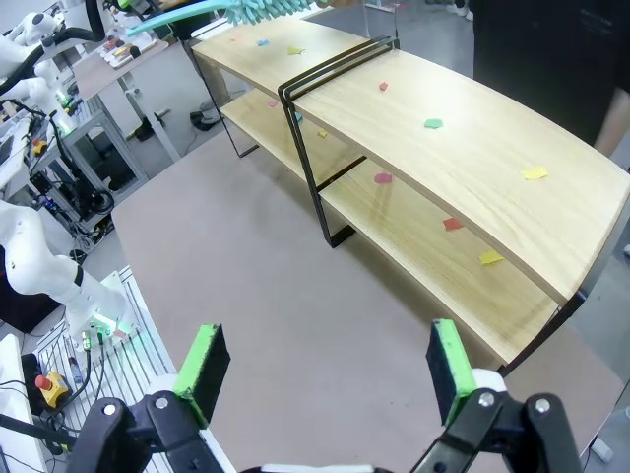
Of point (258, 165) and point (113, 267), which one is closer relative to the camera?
point (258, 165)

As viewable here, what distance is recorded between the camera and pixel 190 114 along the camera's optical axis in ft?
8.897

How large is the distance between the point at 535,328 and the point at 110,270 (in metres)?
2.294

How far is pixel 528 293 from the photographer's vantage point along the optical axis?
16.36 inches

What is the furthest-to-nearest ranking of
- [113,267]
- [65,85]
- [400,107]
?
[65,85], [113,267], [400,107]

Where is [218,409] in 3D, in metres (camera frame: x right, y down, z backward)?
(-0.174, 0.294, -0.569)

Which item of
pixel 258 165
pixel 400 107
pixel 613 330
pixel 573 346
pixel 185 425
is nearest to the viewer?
pixel 185 425

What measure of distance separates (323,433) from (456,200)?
16.44 inches

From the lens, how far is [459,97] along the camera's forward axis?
1.284 feet

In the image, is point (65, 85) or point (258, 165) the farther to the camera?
point (65, 85)

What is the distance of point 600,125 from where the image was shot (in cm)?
51.4

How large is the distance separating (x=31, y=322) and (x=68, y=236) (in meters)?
0.673

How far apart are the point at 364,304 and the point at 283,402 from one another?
224mm

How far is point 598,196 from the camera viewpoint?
10.79 inches

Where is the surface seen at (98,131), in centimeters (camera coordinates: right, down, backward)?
(-198.0, -102.3, -271.5)

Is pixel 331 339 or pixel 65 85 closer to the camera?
pixel 331 339

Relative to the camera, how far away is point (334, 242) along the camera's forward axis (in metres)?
0.712

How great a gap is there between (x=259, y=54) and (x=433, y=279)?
0.470 m

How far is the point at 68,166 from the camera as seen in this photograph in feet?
6.621

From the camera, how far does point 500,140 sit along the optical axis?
338 millimetres

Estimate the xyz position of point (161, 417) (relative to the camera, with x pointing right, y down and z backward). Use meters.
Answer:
(-0.044, 0.049, -0.087)

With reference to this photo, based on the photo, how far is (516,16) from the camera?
1.720ft

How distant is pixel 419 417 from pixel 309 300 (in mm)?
291
